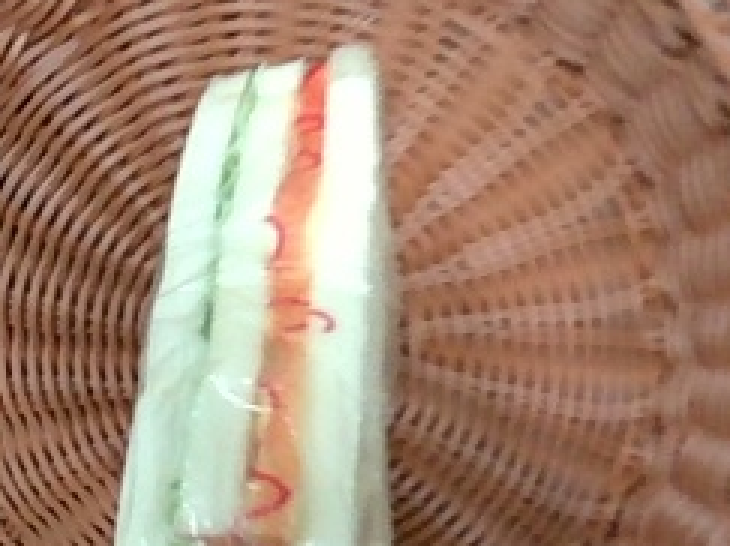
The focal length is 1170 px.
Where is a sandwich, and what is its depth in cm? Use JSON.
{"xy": [256, 361], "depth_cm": 24.6}
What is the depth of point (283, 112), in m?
0.281
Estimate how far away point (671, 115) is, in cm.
29.3
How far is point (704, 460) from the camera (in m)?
0.312
